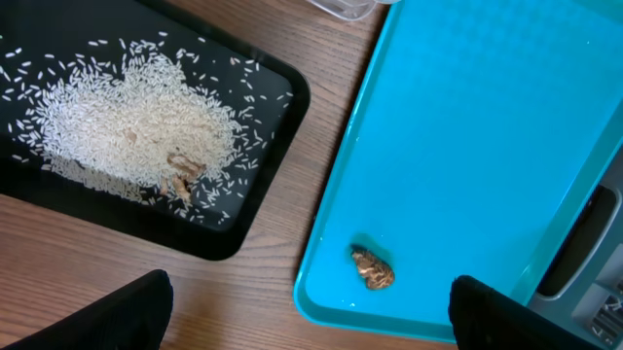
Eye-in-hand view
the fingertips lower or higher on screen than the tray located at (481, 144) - lower
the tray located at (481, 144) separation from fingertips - 0.306 metres
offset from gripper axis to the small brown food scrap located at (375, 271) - right 0.066 metres, down 0.163 metres
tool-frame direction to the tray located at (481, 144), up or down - down
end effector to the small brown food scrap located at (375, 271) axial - 0.181 metres
